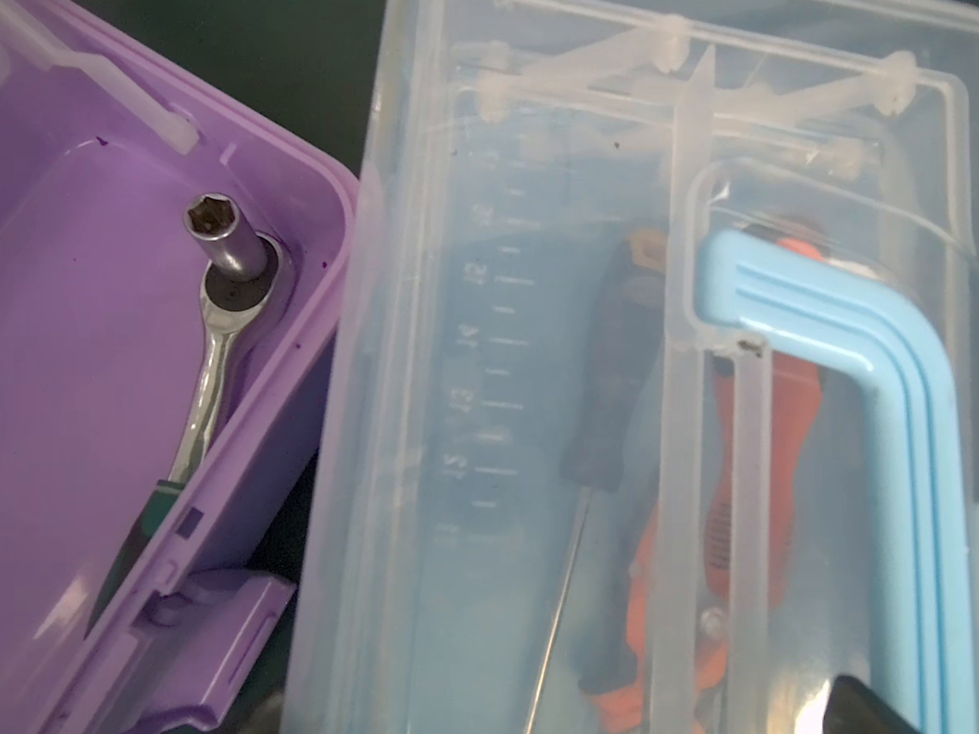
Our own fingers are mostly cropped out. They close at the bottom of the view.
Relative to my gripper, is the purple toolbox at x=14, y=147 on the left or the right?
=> left
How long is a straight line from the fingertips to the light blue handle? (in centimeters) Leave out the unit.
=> 8.5
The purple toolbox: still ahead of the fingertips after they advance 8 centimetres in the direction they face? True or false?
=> True.
